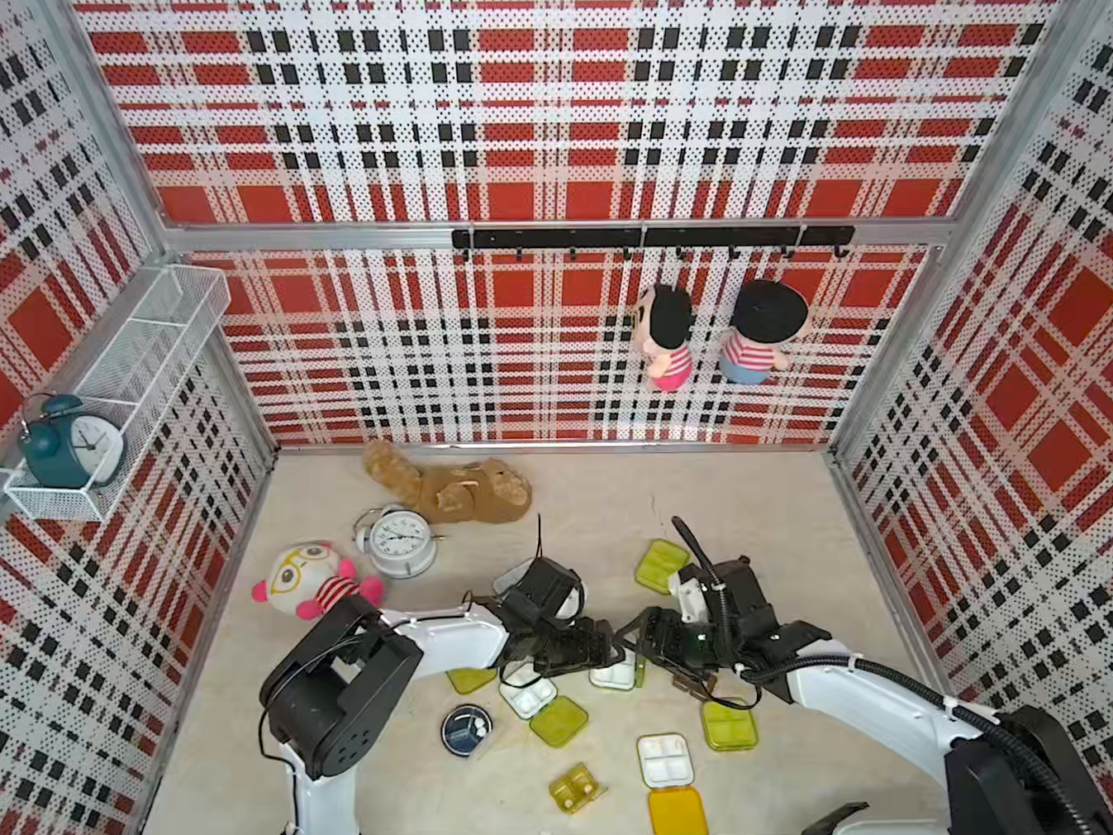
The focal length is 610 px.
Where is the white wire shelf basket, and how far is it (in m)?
(135, 380), 0.810 m
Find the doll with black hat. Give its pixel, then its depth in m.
(768, 314), 0.943 m
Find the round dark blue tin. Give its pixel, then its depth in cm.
(467, 730), 86.8 cm
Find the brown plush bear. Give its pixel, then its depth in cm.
(491, 492), 103.9 cm
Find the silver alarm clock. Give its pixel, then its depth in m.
(399, 541), 1.047 m
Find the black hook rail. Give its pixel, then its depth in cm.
(787, 237), 89.9 cm
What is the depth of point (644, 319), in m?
0.951
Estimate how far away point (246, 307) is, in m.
1.031
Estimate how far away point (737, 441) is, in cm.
126.2
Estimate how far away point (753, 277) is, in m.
0.994
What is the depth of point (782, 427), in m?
1.251
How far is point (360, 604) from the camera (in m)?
0.545
